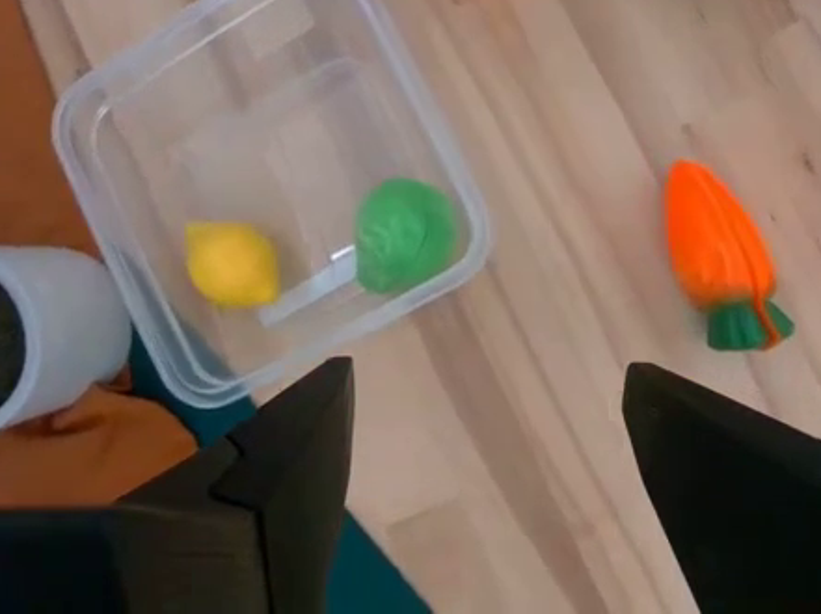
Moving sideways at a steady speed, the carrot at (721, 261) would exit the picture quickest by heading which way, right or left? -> Right
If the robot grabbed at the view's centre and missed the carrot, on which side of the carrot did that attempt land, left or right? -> Left
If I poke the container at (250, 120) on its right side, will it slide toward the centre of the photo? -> No
